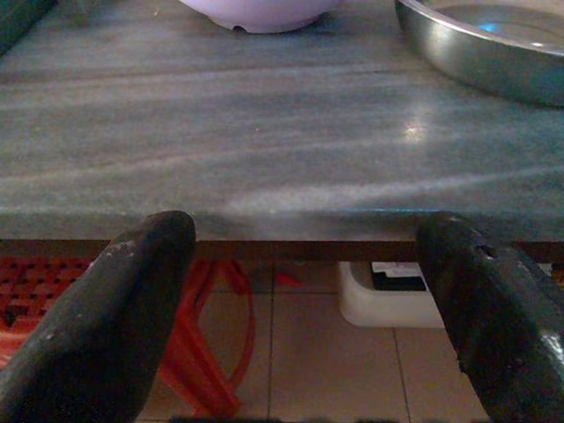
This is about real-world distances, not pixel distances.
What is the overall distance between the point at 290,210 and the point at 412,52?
0.11 meters

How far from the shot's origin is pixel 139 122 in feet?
0.44

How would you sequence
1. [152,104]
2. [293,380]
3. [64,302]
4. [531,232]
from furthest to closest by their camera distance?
[293,380], [152,104], [531,232], [64,302]

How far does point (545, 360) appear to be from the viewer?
57 millimetres

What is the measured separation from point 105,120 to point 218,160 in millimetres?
51

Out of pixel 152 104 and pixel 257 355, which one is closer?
pixel 152 104

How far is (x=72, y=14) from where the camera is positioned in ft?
0.63

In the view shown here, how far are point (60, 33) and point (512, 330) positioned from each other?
22.2cm

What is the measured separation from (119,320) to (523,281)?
0.235 ft

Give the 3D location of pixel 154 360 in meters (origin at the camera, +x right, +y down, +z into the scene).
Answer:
(-0.027, 0.030, 0.073)

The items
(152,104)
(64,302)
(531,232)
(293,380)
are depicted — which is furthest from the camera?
(293,380)

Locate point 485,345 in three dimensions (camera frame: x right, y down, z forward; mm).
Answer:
(39, 26, 69)

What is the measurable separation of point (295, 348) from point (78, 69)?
2.461 ft

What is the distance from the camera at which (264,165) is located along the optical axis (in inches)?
4.75

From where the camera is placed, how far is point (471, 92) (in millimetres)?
149

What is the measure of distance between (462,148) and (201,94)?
0.334ft

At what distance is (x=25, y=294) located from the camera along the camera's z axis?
35.5 centimetres

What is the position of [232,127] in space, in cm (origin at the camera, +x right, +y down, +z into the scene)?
(-2.0, -3.1, 13.3)

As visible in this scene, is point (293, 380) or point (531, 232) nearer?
point (531, 232)

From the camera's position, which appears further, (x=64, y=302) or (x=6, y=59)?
(x=6, y=59)

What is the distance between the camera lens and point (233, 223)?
11.0 cm

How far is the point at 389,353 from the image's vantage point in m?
0.80

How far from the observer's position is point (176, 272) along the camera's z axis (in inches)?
3.43
